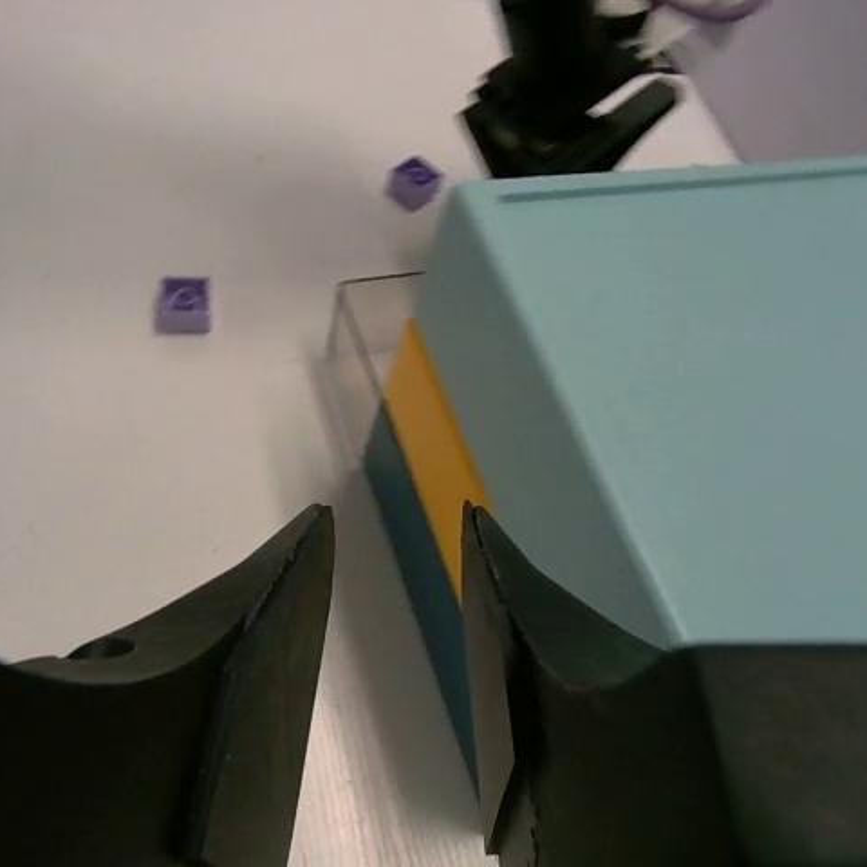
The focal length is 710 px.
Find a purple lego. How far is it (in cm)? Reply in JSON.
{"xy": [416, 181], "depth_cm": 57.5}
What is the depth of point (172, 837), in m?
0.064
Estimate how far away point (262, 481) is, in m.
0.444
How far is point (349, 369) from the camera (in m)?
0.498
